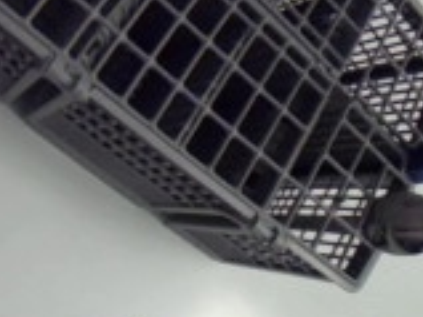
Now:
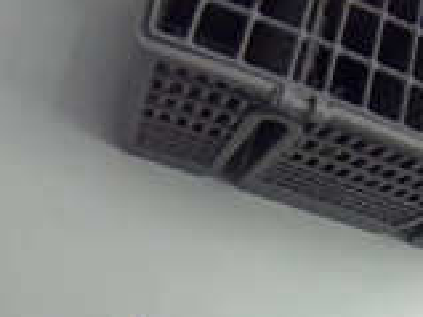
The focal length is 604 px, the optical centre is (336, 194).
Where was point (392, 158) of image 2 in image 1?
[144, 149]
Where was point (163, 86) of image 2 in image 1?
out of view
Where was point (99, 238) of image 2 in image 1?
out of view
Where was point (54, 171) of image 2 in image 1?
out of view
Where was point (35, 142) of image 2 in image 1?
out of view
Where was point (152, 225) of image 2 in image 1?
out of view
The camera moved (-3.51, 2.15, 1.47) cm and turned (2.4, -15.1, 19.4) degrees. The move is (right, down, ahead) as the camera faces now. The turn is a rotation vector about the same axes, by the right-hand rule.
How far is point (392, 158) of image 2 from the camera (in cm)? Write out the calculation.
Match in image 1: (144, 149)
Lens distortion: too large to triangulate
Depth by eye: about 23.3 cm
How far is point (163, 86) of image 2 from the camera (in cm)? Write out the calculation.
Match in image 1: out of view, so can't triangulate
Depth by eye: about 21.1 cm
